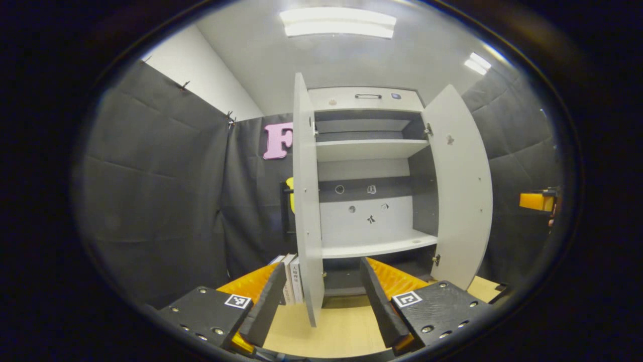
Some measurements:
<question>How far is the spot at pixel (275, 176) from the spot at pixel (399, 142) (centimetres)? Answer in JSON.</question>
<answer>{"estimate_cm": 77.8}</answer>
<question>The spot at pixel (278, 233) or the spot at pixel (365, 116), which one's closer? Answer in JSON.</question>
<answer>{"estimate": "spot at pixel (365, 116)"}</answer>
<question>Depth reading at the spot at pixel (275, 176) (centimetres)? Answer in JSON.</question>
<answer>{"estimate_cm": 102.2}</answer>
